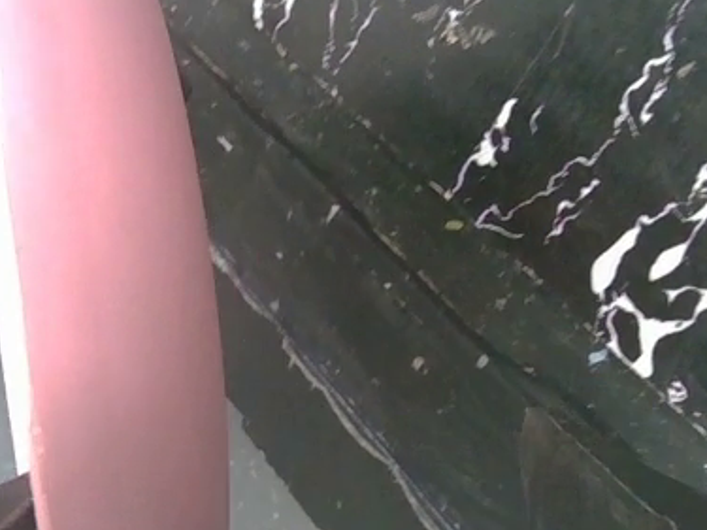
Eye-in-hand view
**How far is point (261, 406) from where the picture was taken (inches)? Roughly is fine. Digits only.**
15

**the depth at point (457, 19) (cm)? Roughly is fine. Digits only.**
32

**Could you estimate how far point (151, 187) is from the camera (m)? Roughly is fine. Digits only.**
0.10

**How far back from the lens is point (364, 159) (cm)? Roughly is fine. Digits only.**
35

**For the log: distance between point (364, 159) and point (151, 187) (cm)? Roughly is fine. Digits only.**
26

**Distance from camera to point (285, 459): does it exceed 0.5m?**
no

